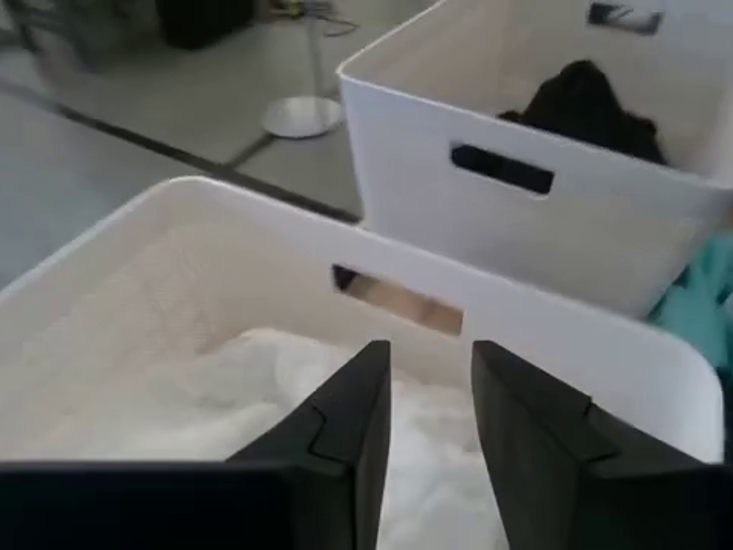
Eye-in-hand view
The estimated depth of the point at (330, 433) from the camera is 6 cm.
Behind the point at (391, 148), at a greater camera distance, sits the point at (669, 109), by 17 cm.
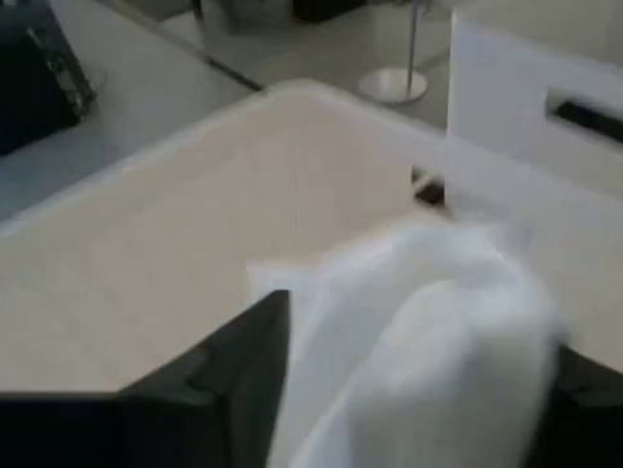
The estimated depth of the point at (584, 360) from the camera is 7 cm.
